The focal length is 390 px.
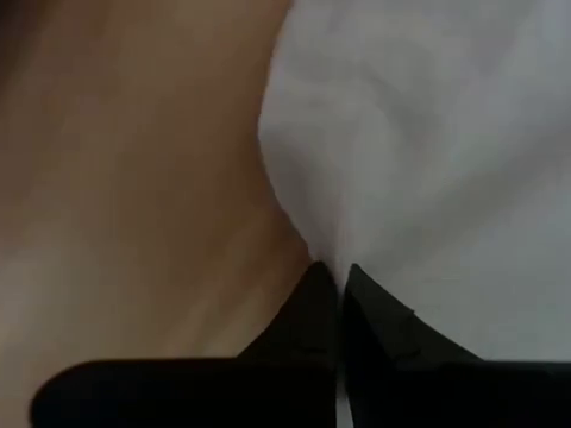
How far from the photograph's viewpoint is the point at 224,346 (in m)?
0.120

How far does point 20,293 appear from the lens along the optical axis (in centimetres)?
12.5

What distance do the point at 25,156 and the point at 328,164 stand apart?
0.093 metres

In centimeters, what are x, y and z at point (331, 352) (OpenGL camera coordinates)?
(0.7, -2.2, -6.1)

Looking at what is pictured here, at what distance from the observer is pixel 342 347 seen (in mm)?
89

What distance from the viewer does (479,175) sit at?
113 millimetres

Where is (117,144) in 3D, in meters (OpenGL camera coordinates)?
(-0.051, 0.021, -0.120)

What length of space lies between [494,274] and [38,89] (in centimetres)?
15.1

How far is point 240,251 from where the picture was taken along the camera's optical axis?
11.8 centimetres

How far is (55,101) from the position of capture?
0.121 meters

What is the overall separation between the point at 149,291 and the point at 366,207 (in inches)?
2.82

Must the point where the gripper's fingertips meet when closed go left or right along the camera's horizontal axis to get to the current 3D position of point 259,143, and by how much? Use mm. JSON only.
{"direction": "left", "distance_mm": 25}

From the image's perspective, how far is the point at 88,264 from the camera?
12.3 cm

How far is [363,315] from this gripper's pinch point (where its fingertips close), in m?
0.033

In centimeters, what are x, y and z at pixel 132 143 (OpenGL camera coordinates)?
(-4.6, 2.1, -11.9)

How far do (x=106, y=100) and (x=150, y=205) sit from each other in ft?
0.111

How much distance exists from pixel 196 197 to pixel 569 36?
119 mm

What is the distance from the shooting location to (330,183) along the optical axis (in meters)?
0.116

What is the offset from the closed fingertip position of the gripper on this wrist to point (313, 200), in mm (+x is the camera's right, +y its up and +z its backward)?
(-9, 24, -8)

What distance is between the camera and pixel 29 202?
0.123 m

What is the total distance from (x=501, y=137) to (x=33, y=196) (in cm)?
14.4
